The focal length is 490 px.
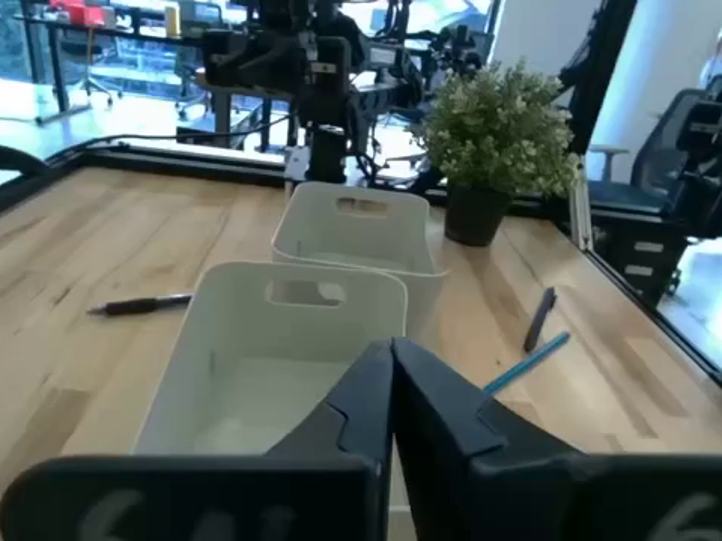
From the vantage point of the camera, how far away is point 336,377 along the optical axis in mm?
364

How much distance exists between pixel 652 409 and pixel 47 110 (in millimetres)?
4767

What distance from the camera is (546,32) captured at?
2564mm

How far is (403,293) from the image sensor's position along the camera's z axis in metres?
0.338

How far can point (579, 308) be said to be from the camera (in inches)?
20.83

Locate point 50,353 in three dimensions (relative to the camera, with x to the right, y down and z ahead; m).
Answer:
(-0.227, 0.061, 0.343)

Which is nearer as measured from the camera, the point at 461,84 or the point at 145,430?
the point at 145,430

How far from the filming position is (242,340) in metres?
0.360

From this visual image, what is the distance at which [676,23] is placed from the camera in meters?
2.750

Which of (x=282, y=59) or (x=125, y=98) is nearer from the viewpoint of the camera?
(x=282, y=59)

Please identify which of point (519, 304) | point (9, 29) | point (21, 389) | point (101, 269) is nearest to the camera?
point (21, 389)

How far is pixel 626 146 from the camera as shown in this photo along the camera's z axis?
3.005 m

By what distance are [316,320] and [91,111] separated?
14.403 feet

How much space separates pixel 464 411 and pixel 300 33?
1.840ft

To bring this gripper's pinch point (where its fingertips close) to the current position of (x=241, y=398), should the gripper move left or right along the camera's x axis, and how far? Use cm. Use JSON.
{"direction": "left", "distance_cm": 8.9}

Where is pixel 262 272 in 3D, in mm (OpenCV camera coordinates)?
(-70, 2, 341)

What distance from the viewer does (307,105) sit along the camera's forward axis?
0.679 m

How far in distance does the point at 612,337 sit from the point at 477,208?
0.222 metres

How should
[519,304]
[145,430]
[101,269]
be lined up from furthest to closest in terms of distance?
[519,304]
[101,269]
[145,430]

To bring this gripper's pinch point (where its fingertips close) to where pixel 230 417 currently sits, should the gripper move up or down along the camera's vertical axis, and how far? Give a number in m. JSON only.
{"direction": "down", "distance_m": 0.076}

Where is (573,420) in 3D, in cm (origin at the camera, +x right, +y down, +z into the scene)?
(15.8, 11.2, 36.6)

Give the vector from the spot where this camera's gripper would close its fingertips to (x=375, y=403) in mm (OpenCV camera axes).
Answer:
(-4, 0, -37)

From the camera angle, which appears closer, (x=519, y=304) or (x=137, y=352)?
(x=137, y=352)

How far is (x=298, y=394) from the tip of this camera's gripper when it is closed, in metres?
0.248

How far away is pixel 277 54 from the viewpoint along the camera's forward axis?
0.525m

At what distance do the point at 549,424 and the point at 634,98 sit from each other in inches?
124.96

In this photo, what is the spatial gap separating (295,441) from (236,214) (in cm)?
60.9
